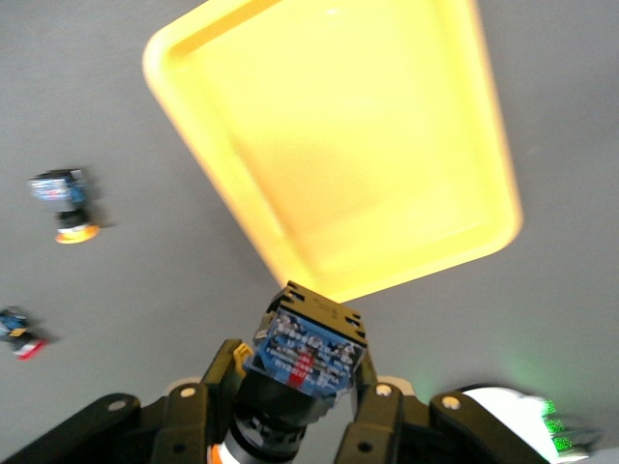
I want to know how far the yellow tray @ (x=368, y=146) is from the camera. In cm, please. Just the number. Answer: 37.8
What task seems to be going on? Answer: Probably putting small objects into the tray.
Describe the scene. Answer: A black two-fingered gripper holds a small dark cylindrical object with a blue, printed top over a grey surface. A yellow tray lies ahead of it, and two similar small objects, one with an orange-yellow end and one with a red end, are on the left. A white object glowing with green lights is partly visible at the lower right.
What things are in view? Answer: A yellow tray, a black gripper holding a small blue-and-black object, two similar small objects, and a white device with green lights on a grey surface.
